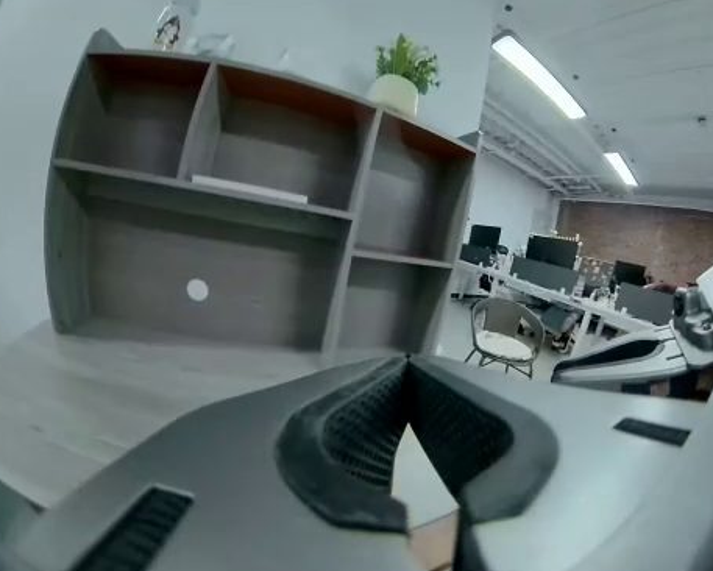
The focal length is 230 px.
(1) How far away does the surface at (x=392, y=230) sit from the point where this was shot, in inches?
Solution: 22.4
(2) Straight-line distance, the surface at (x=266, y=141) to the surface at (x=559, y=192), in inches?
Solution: 223.7
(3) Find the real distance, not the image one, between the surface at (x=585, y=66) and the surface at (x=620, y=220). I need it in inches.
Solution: 133.7
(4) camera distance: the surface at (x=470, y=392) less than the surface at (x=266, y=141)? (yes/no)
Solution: yes
